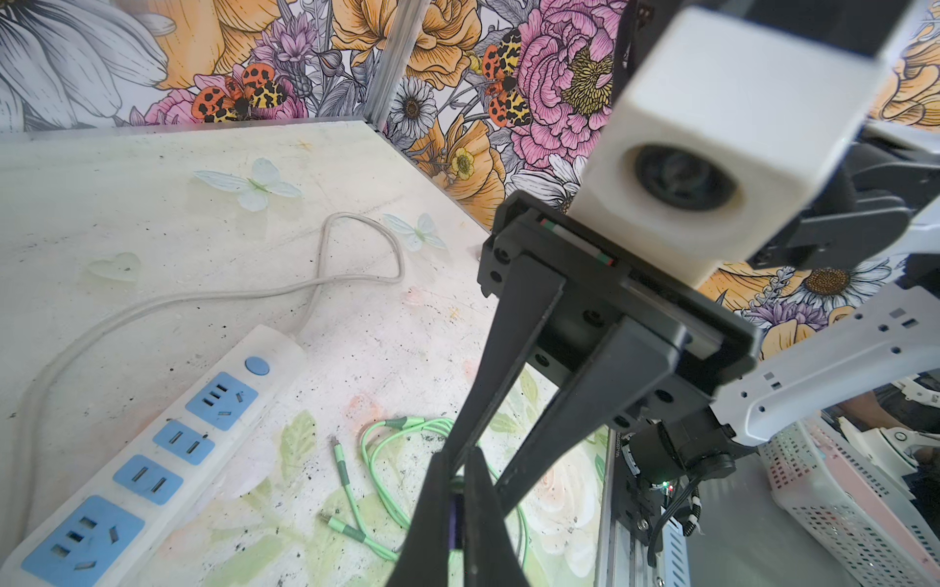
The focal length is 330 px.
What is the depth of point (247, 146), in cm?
48.3
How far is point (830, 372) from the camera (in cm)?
31.2
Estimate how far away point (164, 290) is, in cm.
30.6
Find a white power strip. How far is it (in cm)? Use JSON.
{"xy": [152, 456], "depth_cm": 21.3}
